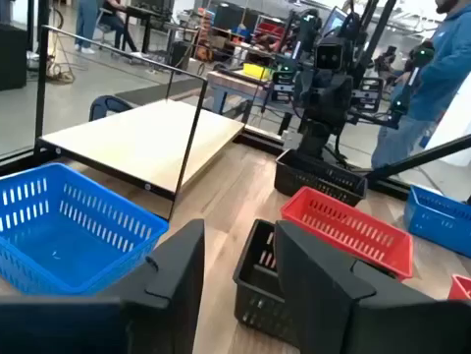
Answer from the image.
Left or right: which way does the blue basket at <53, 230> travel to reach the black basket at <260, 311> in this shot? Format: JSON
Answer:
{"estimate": "right"}
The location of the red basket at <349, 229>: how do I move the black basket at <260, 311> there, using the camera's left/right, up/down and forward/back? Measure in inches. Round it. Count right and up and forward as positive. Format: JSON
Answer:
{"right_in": 6, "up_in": 2, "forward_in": 6}
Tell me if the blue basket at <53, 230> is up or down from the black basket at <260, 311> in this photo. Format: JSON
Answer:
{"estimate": "up"}
